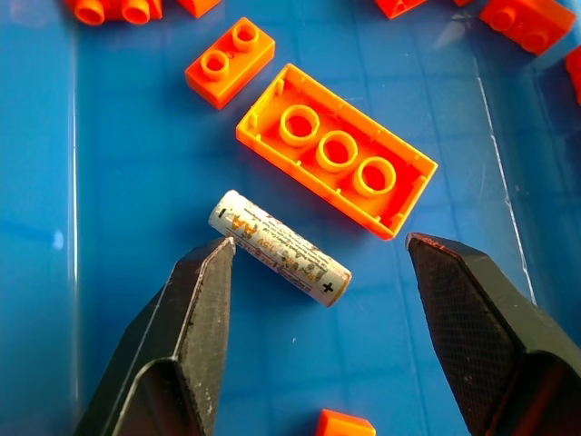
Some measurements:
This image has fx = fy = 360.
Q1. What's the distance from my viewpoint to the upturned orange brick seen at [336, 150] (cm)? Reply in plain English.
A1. It's 13 centimetres away.

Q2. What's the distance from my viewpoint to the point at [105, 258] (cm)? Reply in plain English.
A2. It's 12 centimetres away.

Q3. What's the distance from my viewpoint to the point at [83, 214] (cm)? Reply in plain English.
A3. It's 12 centimetres away.

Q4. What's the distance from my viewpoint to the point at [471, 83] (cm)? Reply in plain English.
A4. It's 15 centimetres away.

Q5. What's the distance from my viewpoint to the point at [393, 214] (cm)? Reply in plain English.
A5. It's 12 centimetres away.

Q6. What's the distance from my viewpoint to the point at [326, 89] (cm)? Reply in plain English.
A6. It's 13 centimetres away.

